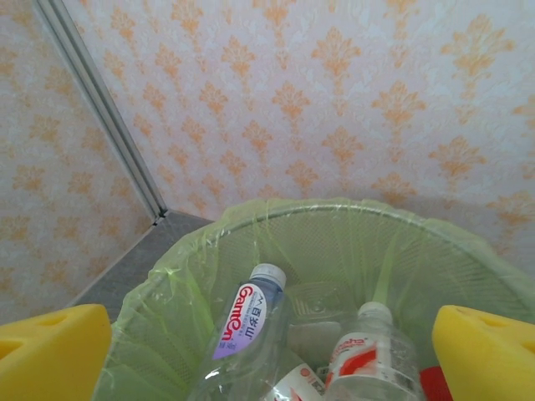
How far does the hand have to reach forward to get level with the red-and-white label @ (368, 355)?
8.6 centimetres.

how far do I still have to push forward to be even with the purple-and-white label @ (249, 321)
10.7 centimetres.

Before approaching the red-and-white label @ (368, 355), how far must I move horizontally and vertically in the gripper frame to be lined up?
Right: 6.7 centimetres, then down: 12.4 centimetres.

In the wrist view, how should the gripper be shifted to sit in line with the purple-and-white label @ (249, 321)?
Left: 1.6 centimetres, then down: 11.4 centimetres.

